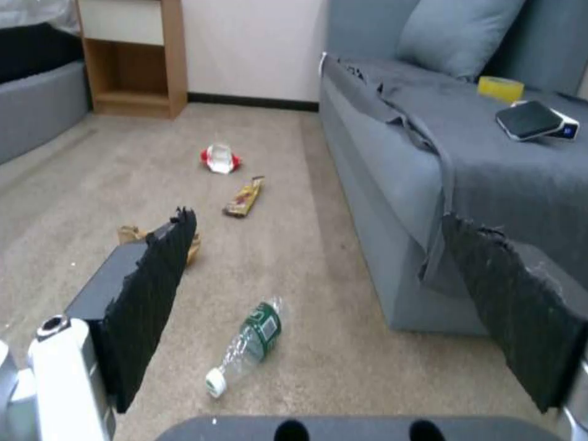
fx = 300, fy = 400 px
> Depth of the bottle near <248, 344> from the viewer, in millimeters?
Maybe 536 mm.
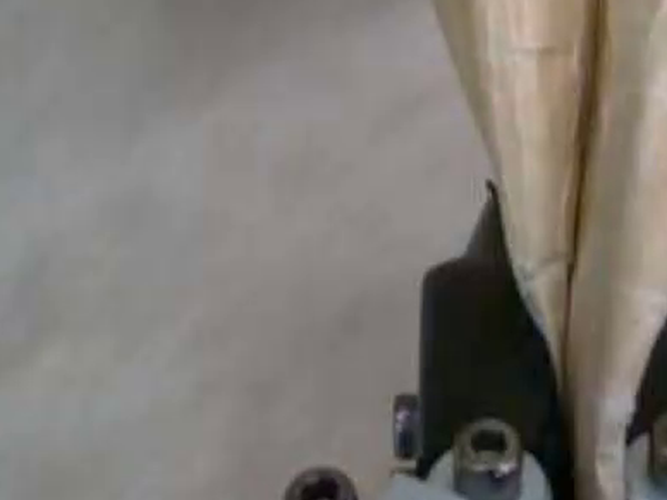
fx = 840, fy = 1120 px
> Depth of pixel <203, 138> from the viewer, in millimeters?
Maybe 350 mm.
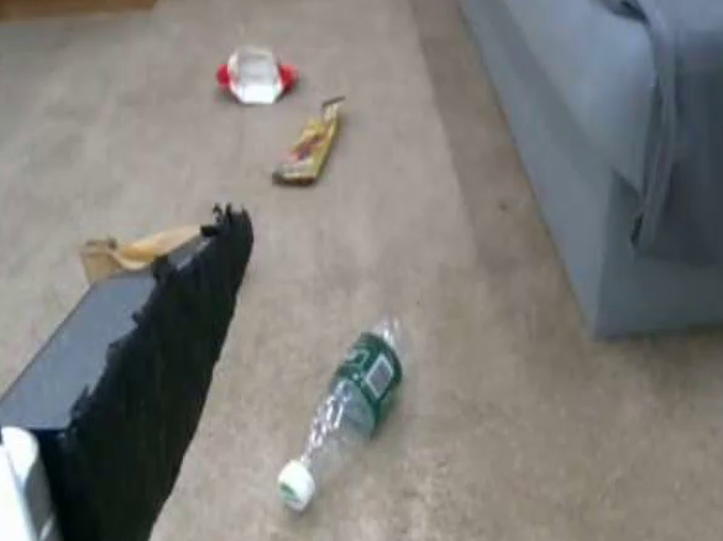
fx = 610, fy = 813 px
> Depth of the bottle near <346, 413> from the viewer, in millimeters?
Maybe 620 mm.
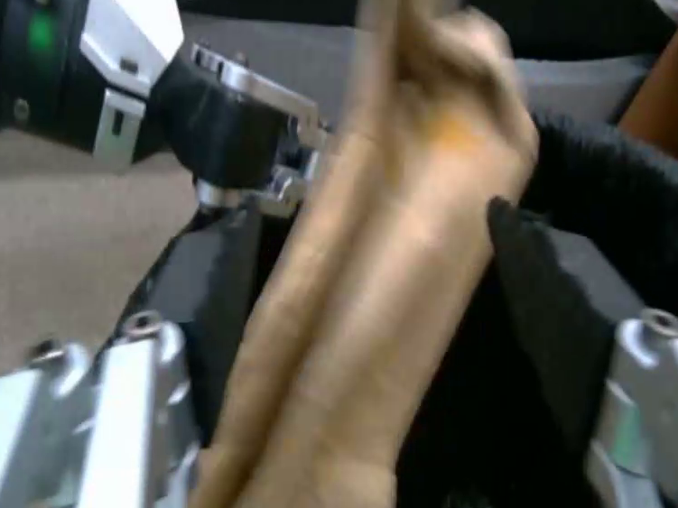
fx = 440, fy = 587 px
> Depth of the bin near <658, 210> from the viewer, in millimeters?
Maybe 187 mm.
